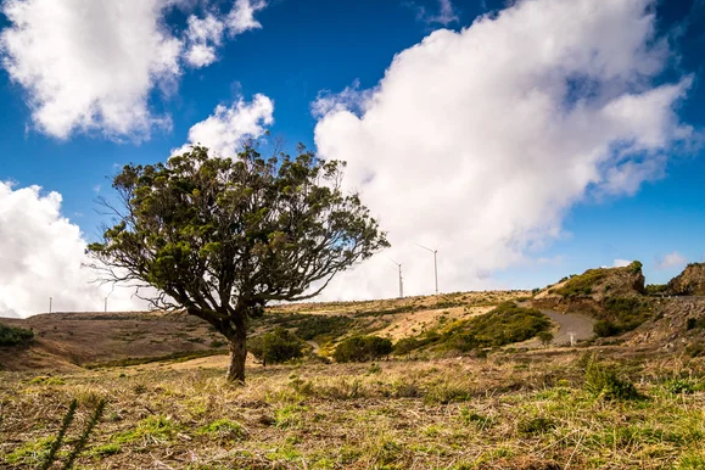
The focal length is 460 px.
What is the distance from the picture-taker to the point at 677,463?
16.3 feet

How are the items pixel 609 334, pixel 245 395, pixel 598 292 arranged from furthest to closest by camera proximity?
pixel 598 292 → pixel 609 334 → pixel 245 395

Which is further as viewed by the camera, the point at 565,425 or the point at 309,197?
the point at 309,197

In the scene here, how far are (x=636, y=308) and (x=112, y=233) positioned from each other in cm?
4855

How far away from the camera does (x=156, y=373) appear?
30803mm

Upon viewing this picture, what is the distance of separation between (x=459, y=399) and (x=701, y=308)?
3505 centimetres

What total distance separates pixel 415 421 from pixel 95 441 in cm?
490

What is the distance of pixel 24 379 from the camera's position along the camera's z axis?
21.7 metres

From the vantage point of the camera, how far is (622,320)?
147 feet

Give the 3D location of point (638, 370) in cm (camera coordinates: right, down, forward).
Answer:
(897, 426, 1434)

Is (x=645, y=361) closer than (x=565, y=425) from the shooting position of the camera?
No

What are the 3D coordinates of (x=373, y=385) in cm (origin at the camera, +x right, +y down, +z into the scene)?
(64, 466, 1413)

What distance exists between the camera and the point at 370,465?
17.8 ft

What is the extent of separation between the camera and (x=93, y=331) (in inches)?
2952

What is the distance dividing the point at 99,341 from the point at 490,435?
75.5 metres

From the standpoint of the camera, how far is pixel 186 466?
17.9ft

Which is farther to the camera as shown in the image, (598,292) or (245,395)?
(598,292)

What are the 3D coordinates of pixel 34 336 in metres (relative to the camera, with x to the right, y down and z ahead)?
(-38.38, 12.27, 55.06)

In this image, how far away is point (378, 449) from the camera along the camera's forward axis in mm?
5841

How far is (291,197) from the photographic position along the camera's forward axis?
768 inches

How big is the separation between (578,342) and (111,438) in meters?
40.3

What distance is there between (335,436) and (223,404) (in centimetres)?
311

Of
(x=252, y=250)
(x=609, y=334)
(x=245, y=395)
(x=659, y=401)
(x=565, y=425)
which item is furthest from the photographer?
(x=609, y=334)
